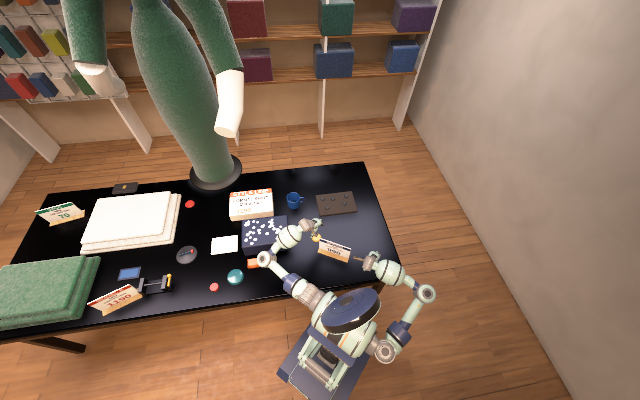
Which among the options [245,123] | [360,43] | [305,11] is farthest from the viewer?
[245,123]

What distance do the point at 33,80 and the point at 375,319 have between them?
377.5 cm

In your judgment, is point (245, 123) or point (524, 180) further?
point (245, 123)

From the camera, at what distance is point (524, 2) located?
6.877 ft

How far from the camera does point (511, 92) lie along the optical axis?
2.305m

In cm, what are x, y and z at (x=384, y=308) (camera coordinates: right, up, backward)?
(58.0, -97.5, -244.7)

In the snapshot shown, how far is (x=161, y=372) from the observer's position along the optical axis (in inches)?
83.32

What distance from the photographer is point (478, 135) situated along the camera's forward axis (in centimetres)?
274.7

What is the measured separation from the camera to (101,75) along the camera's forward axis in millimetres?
1352

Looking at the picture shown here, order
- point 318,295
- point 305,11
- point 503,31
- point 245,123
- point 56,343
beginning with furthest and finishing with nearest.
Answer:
1. point 245,123
2. point 305,11
3. point 503,31
4. point 56,343
5. point 318,295

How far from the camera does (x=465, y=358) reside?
2226 millimetres

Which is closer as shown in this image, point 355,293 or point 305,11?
point 355,293

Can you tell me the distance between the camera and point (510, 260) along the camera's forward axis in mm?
2527

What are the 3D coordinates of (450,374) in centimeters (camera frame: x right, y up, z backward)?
(103.4, -138.2, -215.7)

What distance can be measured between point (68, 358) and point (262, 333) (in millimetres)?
1518

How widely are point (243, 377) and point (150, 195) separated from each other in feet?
5.138

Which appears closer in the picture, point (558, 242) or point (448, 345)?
point (558, 242)

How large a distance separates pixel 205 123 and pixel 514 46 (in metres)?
2.497

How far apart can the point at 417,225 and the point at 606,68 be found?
1.840 metres

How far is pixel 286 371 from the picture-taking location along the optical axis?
2023mm

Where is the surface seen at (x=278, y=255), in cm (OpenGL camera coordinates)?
(-28.8, -38.5, -188.7)

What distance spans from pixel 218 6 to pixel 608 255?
2.665 metres

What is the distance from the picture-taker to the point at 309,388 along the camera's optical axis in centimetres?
191.2
